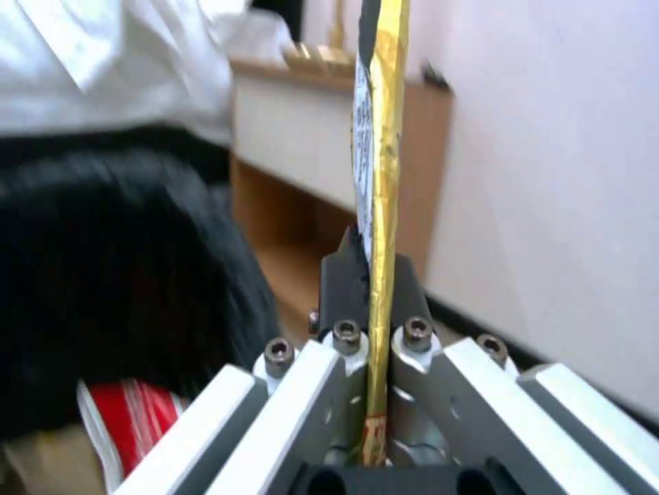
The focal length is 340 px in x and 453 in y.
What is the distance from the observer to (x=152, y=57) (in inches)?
22.84

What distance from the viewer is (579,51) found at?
61.2 centimetres

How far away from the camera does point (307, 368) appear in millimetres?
78

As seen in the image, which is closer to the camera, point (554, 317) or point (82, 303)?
point (82, 303)

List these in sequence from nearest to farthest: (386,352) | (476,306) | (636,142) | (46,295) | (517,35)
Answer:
1. (386,352)
2. (46,295)
3. (636,142)
4. (517,35)
5. (476,306)

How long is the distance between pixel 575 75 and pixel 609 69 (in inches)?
1.87

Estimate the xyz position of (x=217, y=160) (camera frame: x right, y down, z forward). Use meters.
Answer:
(-0.287, -0.165, 0.842)

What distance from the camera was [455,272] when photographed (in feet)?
2.719

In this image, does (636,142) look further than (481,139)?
No

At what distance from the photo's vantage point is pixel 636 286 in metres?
0.610

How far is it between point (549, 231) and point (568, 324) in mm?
150

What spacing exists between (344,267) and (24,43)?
0.643m

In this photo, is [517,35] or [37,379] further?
[517,35]

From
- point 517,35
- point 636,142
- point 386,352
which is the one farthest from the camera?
point 517,35

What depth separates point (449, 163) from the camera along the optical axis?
2.610ft

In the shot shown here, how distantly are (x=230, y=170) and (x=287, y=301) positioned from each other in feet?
1.020

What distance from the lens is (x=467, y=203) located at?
78.2 cm

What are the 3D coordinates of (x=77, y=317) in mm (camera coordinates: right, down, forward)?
(-234, 49, 305)

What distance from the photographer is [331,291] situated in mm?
113

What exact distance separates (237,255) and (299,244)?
734 mm

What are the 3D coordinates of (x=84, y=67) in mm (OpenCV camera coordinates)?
(-389, -214, 524)

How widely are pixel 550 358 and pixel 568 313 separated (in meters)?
0.088

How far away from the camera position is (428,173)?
729 millimetres
